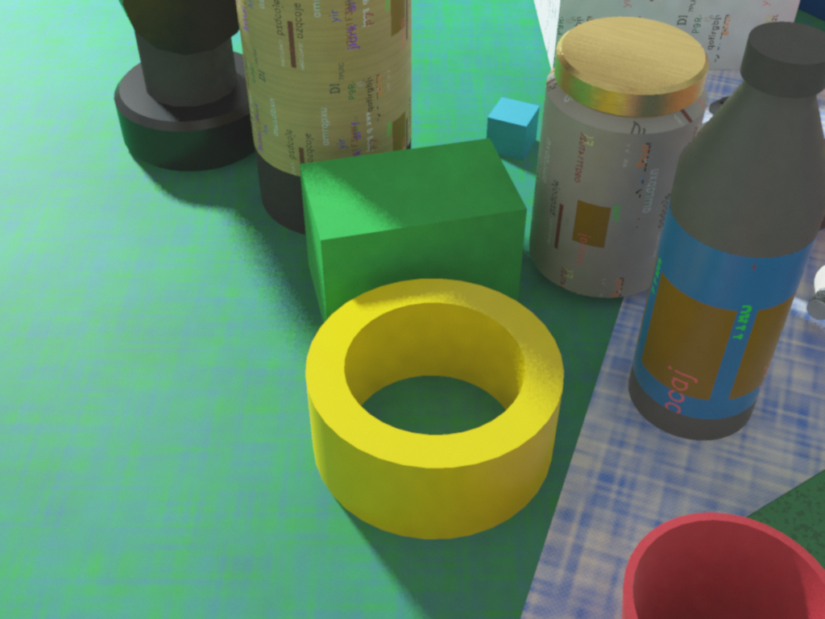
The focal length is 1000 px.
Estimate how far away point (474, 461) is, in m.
0.381
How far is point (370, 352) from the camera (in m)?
0.449
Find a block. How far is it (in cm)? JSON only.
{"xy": [513, 127], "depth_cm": 59.4}
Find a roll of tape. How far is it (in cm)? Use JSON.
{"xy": [424, 467], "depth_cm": 37.9}
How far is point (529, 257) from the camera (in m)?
0.541
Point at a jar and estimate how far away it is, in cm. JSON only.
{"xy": [612, 151], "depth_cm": 44.8}
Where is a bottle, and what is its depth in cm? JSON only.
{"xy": [735, 242], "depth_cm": 37.2}
